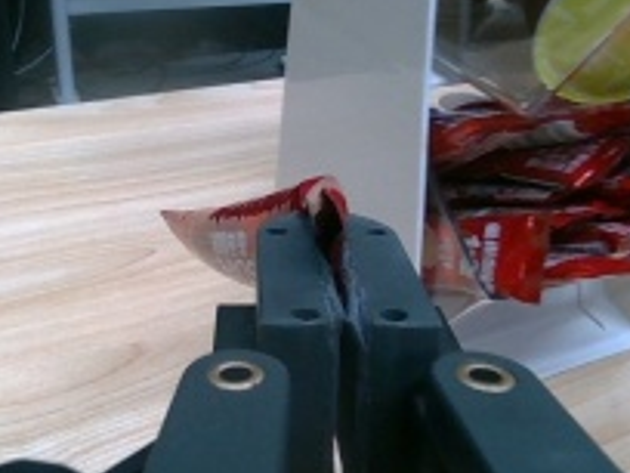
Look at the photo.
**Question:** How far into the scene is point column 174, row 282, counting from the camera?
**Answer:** roughly 312 mm

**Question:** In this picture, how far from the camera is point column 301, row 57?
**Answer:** roughly 276 mm

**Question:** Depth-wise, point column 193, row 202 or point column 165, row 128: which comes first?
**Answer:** point column 193, row 202

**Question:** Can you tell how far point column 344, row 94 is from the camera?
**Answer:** roughly 252 mm

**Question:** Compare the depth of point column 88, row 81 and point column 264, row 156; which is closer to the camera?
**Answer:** point column 264, row 156

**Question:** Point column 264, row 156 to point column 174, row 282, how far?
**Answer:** roughly 132 mm

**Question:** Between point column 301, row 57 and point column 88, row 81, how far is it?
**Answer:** roughly 1768 mm

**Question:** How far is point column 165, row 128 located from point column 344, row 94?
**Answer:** roughly 210 mm

